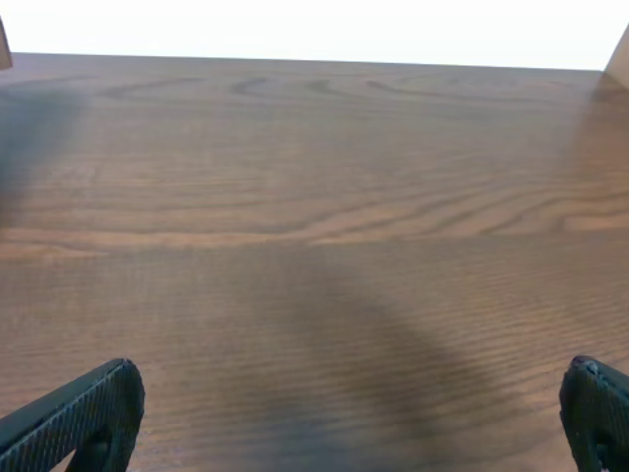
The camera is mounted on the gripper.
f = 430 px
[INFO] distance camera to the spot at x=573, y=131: 48 centimeters.
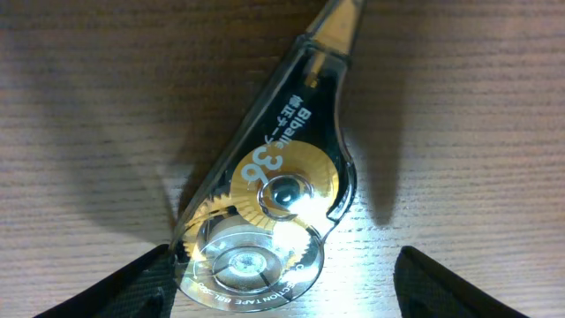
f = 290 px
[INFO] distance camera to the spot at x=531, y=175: 10 centimeters.
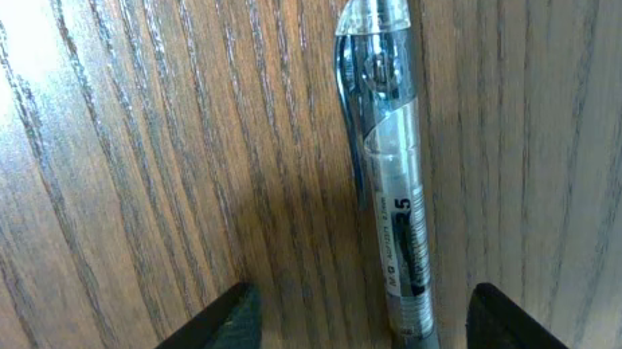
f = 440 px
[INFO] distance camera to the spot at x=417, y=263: 10 centimeters.
